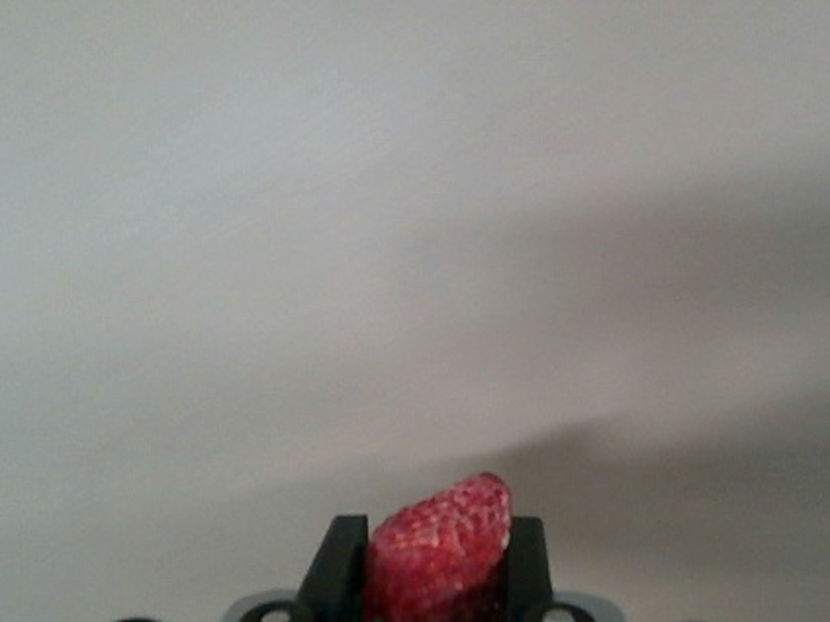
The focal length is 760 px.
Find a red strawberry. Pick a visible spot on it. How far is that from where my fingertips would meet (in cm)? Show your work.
Where the fingertips would meet: pixel (440, 562), depth: about 16.4 cm
Red strawberry: pixel (435, 611), depth: about 12.9 cm
Forward = object depth - fingertip depth = 12.9 - 16.4 = -3.5 cm
Right of the fingertips: about 0.1 cm
Down from the fingertips: about -0.4 cm
Straight-line distance = sqrt(forward^2 + right^2 + down^2) = sqrt((-3.5)^2 + 0.1^2 + (-0.4)^2) = 3.5 cm
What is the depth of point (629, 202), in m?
0.191
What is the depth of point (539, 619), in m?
0.117
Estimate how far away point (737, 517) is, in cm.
20.0
